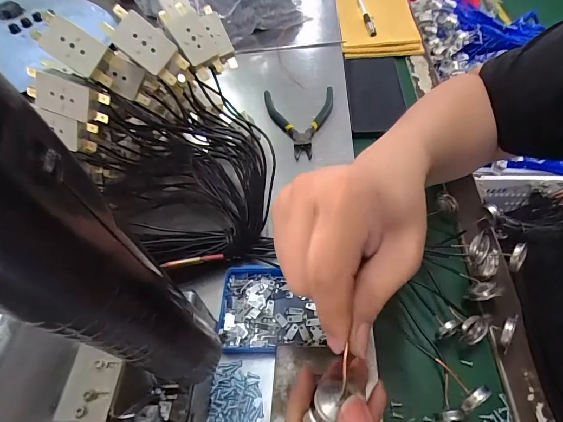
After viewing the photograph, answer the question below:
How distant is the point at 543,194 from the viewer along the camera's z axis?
3.146 ft

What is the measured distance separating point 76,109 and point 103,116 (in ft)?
0.059

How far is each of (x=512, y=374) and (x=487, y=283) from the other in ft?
0.243

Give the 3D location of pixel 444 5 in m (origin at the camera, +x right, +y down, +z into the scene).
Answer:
(0.546, -0.685, 1.150)

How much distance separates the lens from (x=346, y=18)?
0.660 metres

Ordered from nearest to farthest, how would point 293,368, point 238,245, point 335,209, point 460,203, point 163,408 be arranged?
point 335,209 < point 163,408 < point 293,368 < point 238,245 < point 460,203

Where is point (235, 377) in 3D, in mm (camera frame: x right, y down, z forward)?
(-34, 128, 275)

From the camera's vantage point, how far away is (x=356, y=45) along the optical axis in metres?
0.566

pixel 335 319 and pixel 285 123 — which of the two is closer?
pixel 335 319

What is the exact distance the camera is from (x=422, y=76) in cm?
52.2

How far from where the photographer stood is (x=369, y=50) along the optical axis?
567 millimetres

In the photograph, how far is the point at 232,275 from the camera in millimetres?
318

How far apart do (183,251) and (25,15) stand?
46.7 centimetres

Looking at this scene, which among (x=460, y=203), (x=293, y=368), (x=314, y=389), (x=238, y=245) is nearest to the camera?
(x=314, y=389)

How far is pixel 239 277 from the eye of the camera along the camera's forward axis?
31.7 centimetres

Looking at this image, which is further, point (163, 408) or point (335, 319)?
point (163, 408)

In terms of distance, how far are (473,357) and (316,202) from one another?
0.229 meters

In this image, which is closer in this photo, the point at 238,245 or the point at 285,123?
the point at 238,245

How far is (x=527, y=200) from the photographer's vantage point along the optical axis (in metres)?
1.007

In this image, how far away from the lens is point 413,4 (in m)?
1.171

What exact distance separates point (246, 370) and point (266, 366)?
0.016 meters

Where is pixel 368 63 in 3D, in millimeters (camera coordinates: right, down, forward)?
(140, -233, 555)

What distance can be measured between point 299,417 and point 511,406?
203 mm
